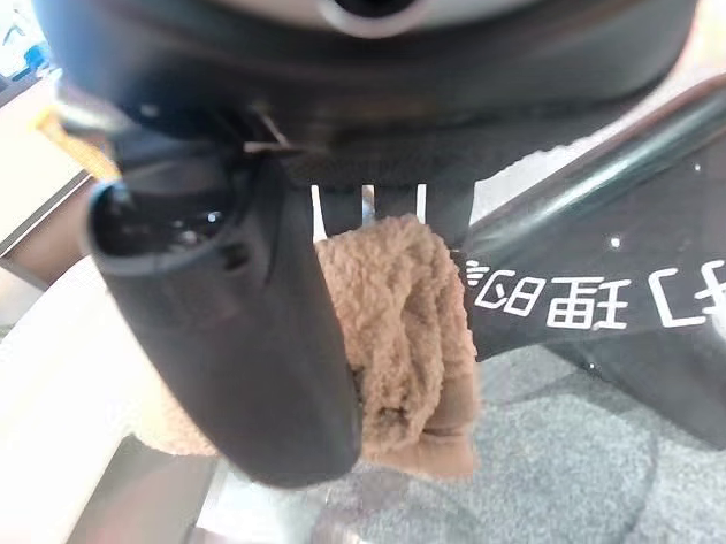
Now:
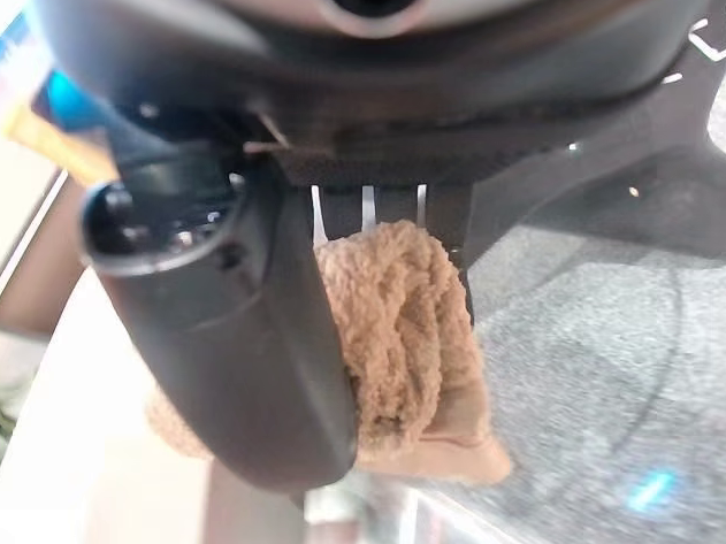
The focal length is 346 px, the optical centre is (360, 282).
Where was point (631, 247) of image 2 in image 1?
[619, 395]
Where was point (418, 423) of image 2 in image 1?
moved
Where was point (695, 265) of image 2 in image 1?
[679, 439]
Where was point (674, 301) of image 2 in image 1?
[647, 472]
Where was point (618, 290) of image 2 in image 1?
[593, 437]
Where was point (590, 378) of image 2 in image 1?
[538, 525]
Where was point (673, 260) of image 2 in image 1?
[658, 425]
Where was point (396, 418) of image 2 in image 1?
moved
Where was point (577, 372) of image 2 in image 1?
[526, 511]
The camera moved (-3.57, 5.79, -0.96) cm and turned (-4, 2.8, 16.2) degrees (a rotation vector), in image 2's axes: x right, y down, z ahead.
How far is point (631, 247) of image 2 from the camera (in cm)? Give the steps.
Match in image 1: (619, 395)
Lens distortion: small
Corrected for the turn = (619, 395) rotated by (4, -2.8, -16.2) degrees = (607, 296)
Shift in y = 296 - 247 = 49 px
Pixels from centre = 296 - 282 = 14 px
Depth = (focal length * move down - pixels from centre * move ahead) / shift = (346 * 5.79 - 14 * (-0.96)) / 49 = (2003.34 - (-13.44)) / 49 = 2016.78 / 49 = 41.2 cm
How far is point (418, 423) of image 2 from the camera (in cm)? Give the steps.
Match in image 1: it moved, so can't triangulate
Depth ~ 8.1 cm
